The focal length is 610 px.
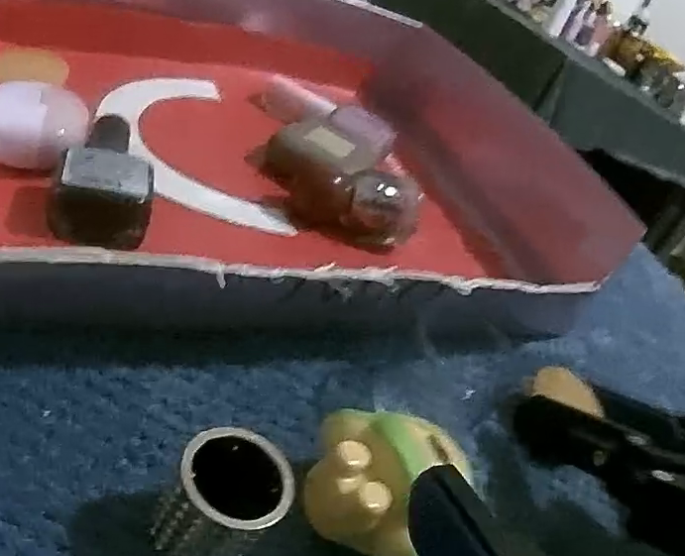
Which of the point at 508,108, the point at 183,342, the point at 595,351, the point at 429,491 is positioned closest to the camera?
the point at 429,491

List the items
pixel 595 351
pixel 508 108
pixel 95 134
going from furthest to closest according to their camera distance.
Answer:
pixel 508 108, pixel 595 351, pixel 95 134

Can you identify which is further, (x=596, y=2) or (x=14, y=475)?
(x=596, y=2)

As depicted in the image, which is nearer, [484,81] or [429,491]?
[429,491]

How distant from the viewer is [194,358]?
0.182m

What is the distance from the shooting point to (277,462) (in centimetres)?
13.1

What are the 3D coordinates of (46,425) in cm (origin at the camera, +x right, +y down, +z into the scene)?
(-7.5, 3.8, 14.0)

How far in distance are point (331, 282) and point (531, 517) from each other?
4.35 inches

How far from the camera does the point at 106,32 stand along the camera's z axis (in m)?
0.305

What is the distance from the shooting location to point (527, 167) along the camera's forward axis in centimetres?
32.7

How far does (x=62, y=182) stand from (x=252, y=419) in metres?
0.096

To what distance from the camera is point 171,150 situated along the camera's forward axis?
0.268 metres

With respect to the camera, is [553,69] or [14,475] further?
[553,69]

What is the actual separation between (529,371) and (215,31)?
0.253m

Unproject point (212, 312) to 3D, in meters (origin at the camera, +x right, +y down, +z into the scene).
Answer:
(-0.038, 0.010, 0.178)

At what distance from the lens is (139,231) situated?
0.196 metres

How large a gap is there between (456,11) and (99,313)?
5.002ft

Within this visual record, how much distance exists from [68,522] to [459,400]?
0.148 m

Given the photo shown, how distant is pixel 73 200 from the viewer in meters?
0.182

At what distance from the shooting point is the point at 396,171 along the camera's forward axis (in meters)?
0.350

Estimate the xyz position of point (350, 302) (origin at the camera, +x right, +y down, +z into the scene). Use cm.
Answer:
(0.3, 0.8, 19.4)

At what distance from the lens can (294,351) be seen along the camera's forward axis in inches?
8.07

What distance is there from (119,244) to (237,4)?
0.210m
